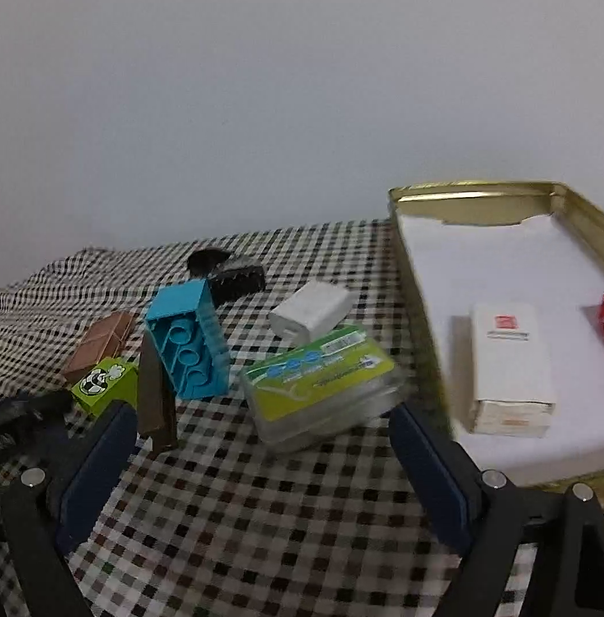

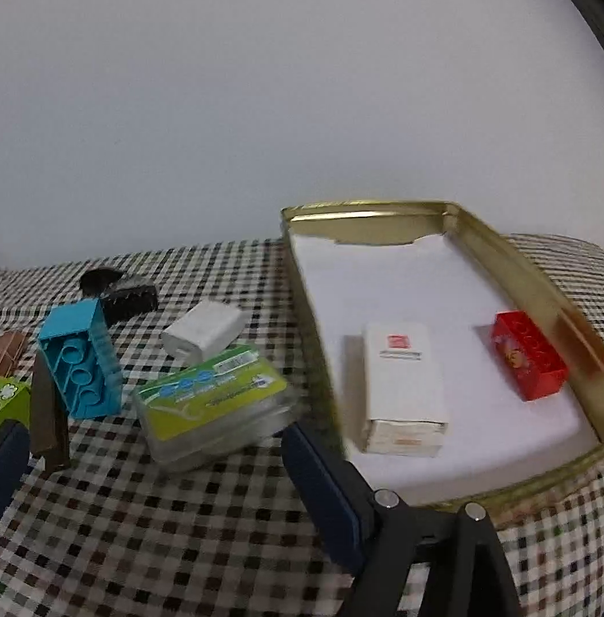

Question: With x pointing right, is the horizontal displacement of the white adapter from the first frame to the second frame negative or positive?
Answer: negative

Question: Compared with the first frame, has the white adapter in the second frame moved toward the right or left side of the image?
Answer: left

